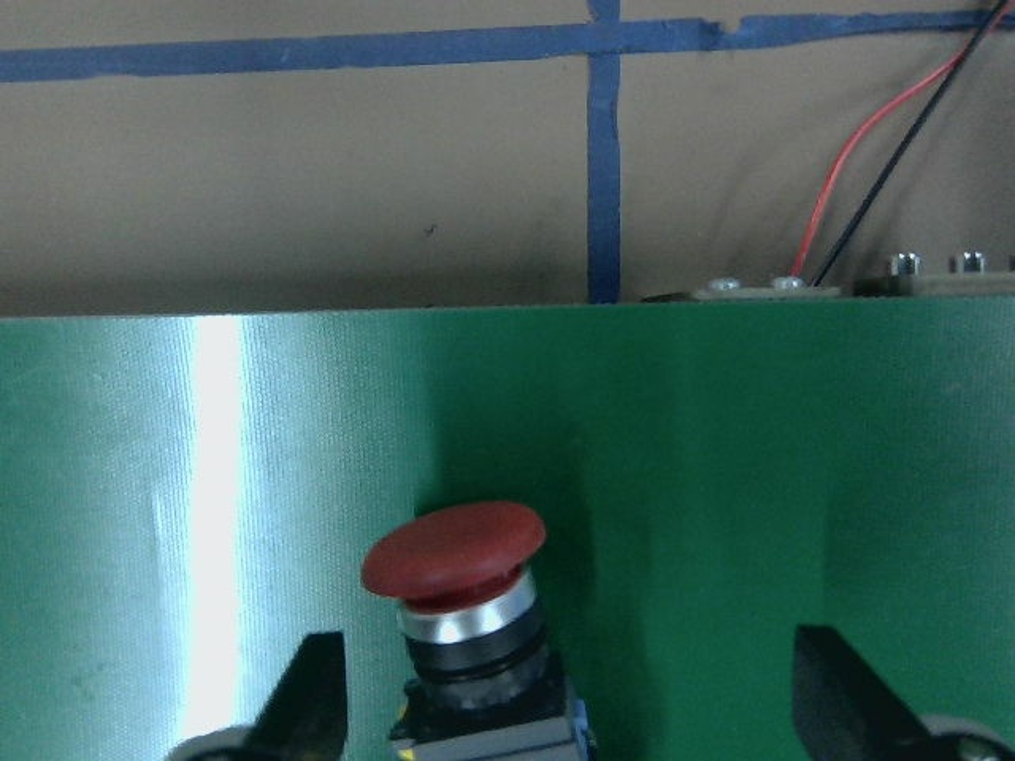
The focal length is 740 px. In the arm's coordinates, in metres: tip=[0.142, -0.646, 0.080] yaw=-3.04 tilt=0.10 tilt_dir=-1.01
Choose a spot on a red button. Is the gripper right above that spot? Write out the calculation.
Red button: pixel (460, 555)
Going straight down, the gripper lands at: (563, 622)
Gap right in the image ≈ -0.021 m
Gap up in the image ≈ 0.023 m
Image right, in the arm's axes = (cos(yaw), sin(yaw)) = (cos(-3.04), sin(-3.04)) = (-0.995, -0.101)
Image up, in the arm's axes = (-sin(yaw), cos(yaw)) = (0.101, -0.995)
Move = gap right * image right + gap up * image up = -0.021 * (-0.995, -0.101) + 0.023 * (0.101, -0.995) = (0.023, -0.021) m
New position = tip + move = (0.142, -0.646) + (0.023, -0.021) = (0.165, -0.667) m
Distance to move = sqrt(0.023^2 + (-0.021)^2) = 0.031 m
Lined up (within 0.02 m)? 0.031 >= 0.02, so no
